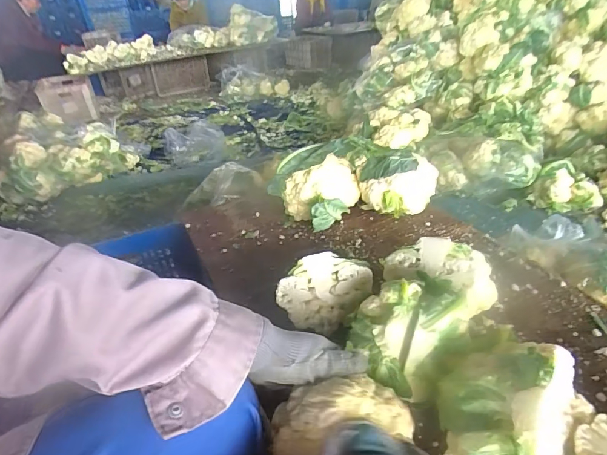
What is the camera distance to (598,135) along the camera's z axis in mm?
1474

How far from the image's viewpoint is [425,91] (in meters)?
1.692

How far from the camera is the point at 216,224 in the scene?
84.8cm

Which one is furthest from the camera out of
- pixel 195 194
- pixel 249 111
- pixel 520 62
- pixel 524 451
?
pixel 249 111

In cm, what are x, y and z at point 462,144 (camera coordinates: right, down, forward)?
(57.2, -29.8, 136.9)

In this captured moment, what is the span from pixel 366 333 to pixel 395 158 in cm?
43.3

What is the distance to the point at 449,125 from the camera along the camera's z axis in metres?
1.564

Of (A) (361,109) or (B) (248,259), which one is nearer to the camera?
(B) (248,259)

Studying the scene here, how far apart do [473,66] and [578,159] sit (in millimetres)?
544

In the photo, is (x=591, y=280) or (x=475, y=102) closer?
(x=591, y=280)

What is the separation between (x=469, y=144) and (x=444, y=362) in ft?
3.599

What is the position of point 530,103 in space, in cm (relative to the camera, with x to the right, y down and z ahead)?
(86.6, -47.4, 144.8)

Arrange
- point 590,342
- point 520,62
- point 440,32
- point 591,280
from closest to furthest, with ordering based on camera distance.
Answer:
point 590,342 < point 591,280 < point 520,62 < point 440,32

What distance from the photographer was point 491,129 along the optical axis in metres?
1.388

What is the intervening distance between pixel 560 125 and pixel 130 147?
2055 millimetres

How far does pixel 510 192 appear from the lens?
134.9 cm

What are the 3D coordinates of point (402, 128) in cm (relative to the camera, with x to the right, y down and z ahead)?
(37.3, -37.3, 143.3)

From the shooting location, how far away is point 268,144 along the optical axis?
7.105 feet

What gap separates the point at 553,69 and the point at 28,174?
223.6cm

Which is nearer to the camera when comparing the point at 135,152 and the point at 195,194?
the point at 195,194

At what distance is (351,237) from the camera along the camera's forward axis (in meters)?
0.778

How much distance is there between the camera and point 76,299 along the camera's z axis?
285mm

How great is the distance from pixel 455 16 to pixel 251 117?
52.69 inches
